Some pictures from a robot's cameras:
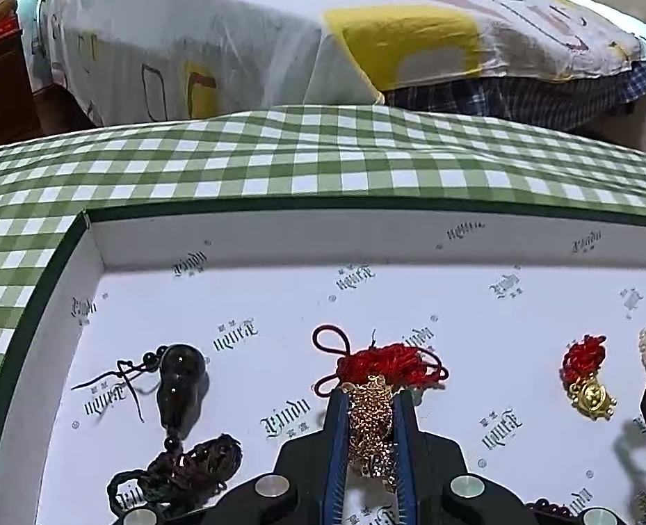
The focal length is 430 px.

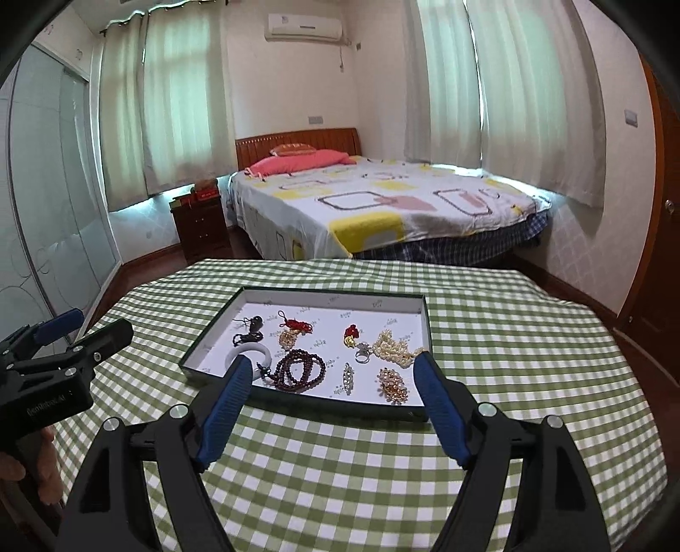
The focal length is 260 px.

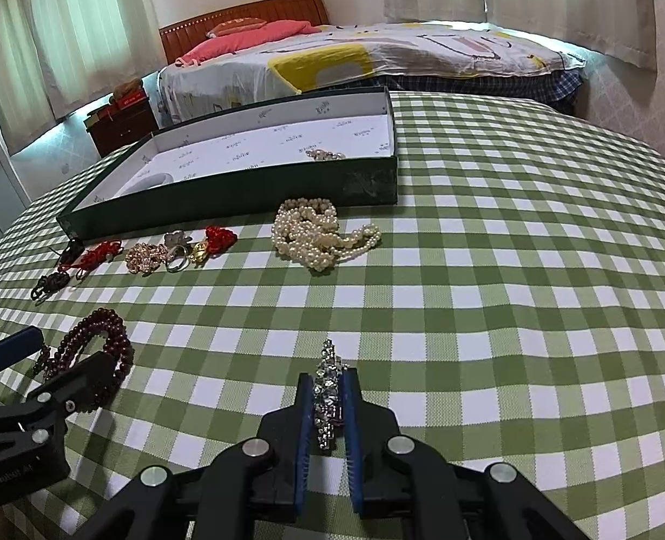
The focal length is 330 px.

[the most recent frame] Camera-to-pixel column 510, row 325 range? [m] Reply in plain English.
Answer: The camera is 0.135 meters from pixel column 510, row 325.
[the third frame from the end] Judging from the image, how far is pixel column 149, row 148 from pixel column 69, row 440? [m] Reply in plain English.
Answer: Approximately 0.215 meters.
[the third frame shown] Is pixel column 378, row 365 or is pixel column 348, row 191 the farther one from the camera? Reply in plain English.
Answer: It would be pixel column 348, row 191.
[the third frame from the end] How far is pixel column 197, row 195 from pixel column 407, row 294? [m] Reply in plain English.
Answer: Estimated: 0.137 meters.
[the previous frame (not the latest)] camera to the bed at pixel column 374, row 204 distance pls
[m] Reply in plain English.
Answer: It's about 0.786 meters away.
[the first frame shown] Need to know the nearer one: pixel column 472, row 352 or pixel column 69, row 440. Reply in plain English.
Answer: Pixel column 69, row 440 sits closer.
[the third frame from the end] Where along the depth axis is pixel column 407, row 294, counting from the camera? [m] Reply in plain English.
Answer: Roughly 0.186 meters.
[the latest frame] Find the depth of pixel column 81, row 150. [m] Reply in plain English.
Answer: The depth is 1.866 meters.
